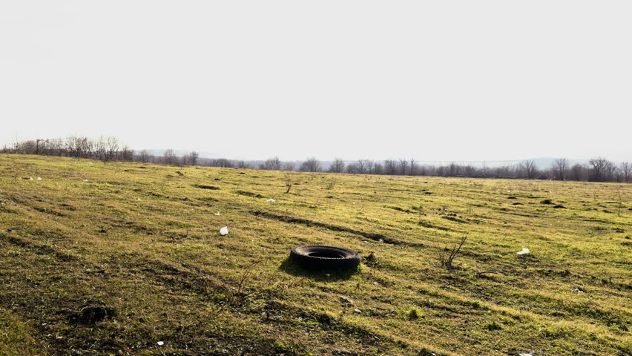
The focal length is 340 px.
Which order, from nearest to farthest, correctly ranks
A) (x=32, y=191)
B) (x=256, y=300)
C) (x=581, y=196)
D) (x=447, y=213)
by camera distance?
(x=256, y=300) < (x=32, y=191) < (x=447, y=213) < (x=581, y=196)

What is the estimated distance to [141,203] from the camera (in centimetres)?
1491

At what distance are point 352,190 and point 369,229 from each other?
15308mm

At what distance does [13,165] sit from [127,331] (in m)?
26.5

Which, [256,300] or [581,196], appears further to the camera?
[581,196]

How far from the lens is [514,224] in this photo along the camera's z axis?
1862cm

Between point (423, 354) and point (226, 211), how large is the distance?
449 inches

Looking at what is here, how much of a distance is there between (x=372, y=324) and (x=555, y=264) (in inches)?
342

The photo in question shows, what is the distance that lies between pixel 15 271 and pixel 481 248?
14.0 meters

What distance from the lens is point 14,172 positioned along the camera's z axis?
782 inches

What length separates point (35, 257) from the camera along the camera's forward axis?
7973 mm

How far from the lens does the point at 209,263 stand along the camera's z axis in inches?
343

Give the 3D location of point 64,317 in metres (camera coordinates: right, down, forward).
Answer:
(-4.31, 2.40, 5.75)

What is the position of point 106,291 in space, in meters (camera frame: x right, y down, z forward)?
(-4.16, 2.26, 6.66)

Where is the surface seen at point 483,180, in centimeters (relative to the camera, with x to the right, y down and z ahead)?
(3919, 61, 7862)

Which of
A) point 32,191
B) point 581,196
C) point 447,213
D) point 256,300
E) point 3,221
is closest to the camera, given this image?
point 256,300

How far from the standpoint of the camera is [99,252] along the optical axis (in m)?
8.63

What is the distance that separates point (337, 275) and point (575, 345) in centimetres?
504

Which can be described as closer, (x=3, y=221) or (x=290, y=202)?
(x=3, y=221)

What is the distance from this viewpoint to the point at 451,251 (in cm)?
1210

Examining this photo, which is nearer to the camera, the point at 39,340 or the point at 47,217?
the point at 39,340

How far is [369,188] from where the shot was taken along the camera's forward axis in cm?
3366

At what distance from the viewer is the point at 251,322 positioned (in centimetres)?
610
